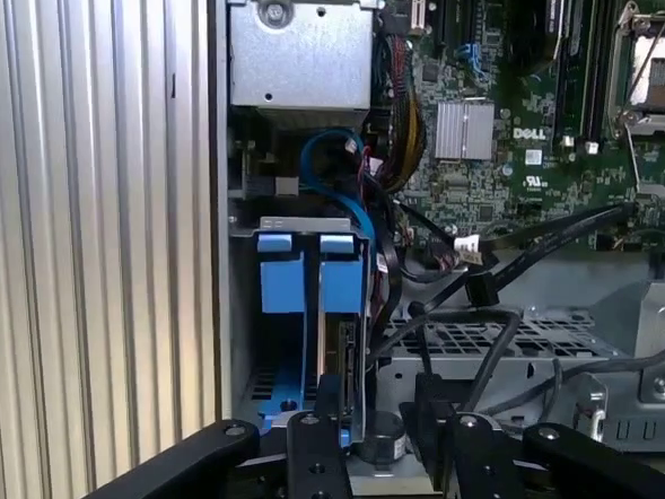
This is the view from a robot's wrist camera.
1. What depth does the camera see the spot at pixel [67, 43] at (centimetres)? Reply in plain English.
Measured from the camera, the spot at pixel [67, 43] is 35.1 cm away.
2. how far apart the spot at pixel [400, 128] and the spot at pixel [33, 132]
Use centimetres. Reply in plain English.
The 3D distance between the spot at pixel [400, 128] and the spot at pixel [33, 132] comes to 29.4 cm.
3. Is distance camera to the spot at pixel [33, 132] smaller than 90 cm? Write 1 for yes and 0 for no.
1
